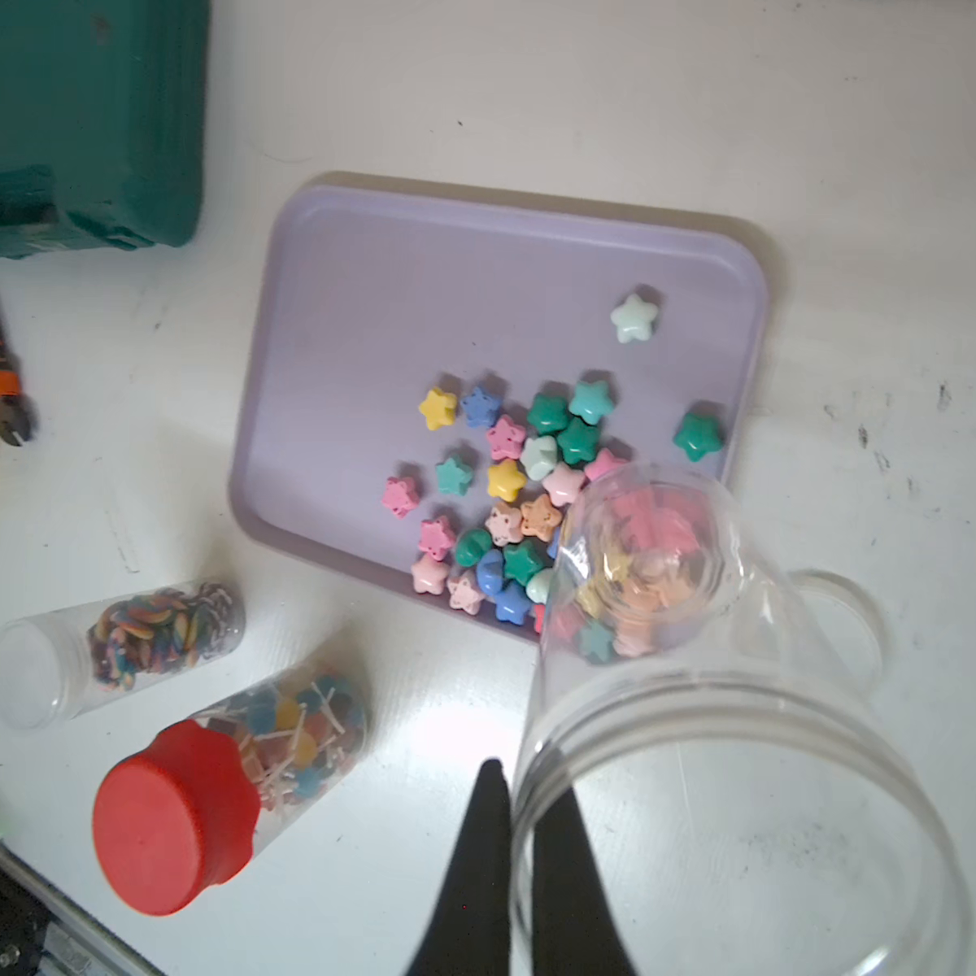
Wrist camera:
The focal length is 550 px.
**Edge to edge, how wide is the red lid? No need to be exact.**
~8 centimetres.

